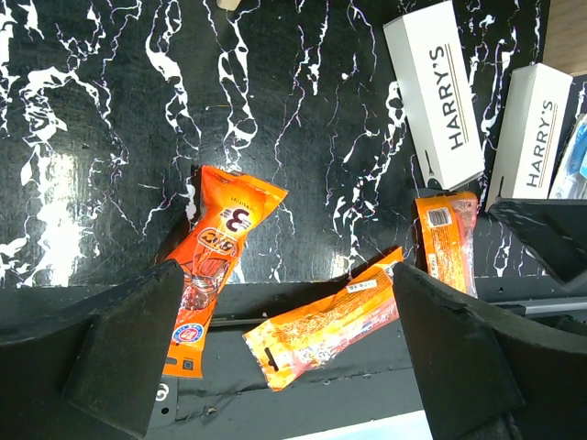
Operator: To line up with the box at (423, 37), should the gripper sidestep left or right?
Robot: Right.
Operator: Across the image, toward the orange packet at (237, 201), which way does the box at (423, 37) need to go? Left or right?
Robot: Left.
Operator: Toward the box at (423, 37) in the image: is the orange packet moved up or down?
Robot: Up.
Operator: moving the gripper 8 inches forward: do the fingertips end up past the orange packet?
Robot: Yes.
